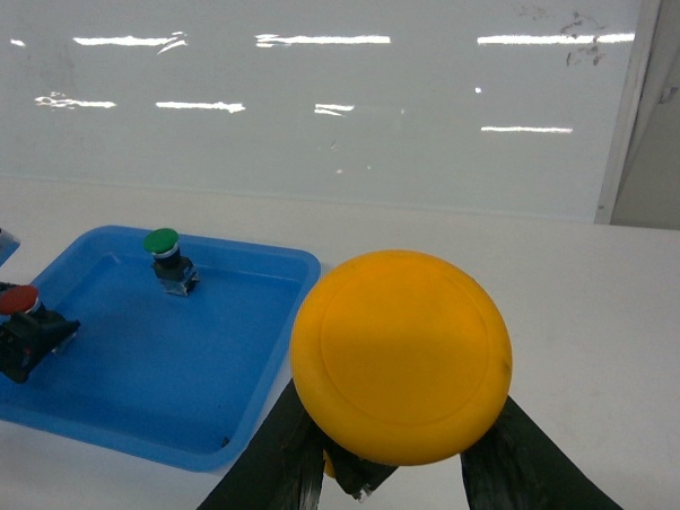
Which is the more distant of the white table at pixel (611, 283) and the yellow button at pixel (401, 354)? white table
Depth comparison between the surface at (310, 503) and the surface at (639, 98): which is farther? surface at (639, 98)
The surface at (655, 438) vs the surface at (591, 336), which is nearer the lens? surface at (655, 438)
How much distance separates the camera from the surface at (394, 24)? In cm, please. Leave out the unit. 56.3
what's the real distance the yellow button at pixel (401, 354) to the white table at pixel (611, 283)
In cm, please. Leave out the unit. 51.4
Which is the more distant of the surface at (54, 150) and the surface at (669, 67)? surface at (54, 150)
